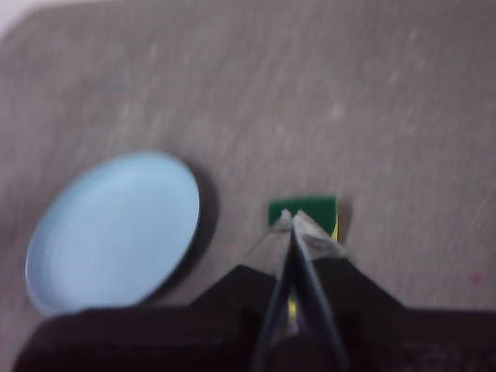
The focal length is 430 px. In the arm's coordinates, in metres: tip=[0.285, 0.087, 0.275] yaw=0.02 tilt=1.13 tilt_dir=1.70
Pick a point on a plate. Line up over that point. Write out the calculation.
Plate: at (116, 231)
Where the gripper would land: below the image
Offset right in the image ~ -0.256 m
Offset up in the image ~ 0.181 m
Image right, in the arm's axes = (cos(yaw), sin(yaw)) = (cos(0.02), sin(0.02)) = (1.000, 0.020)
Image up, in the arm's axes = (-sin(yaw), cos(yaw)) = (-0.020, 1.000)
Move = offset right * image right + offset up * image up = -0.256 * (1.000, 0.020) + 0.181 * (-0.020, 1.000) = (-0.260, 0.176) m
Target = tip + move = (0.285, 0.087) + (-0.260, 0.176) = (0.025, 0.263) m
Distance to move = sqrt((-0.260)**2 + 0.176**2) = 0.314 m
Lined up to begin with (within 0.02 m)? 0.314 >= 0.02, so no
